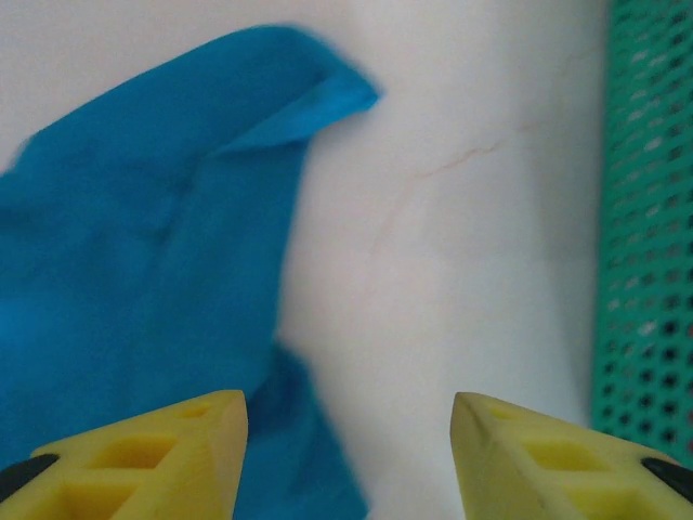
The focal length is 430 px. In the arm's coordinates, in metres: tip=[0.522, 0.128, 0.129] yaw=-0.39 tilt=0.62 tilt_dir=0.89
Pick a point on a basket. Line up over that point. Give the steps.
Basket: pixel (650, 272)
Spot straight below the gripper: (302, 360)
Gap right in the image ≈ 0.147 m
Gap up in the image ≈ 0.040 m
Image right, in the arm's axes = (cos(yaw), sin(yaw)) = (cos(-0.39), sin(-0.39)) = (0.925, -0.380)
Image up, in the arm's axes = (-sin(yaw), cos(yaw)) = (0.380, 0.925)
Move = gap right * image right + gap up * image up = 0.147 * (0.925, -0.380) + 0.040 * (0.380, 0.925) = (0.151, -0.019) m
Target = tip + move = (0.522, 0.128) + (0.151, -0.019) = (0.673, 0.109) m
Distance to move = sqrt(0.151^2 + (-0.019)^2) = 0.152 m
Lined up already (within 0.02 m)? 0.152 >= 0.02, so no
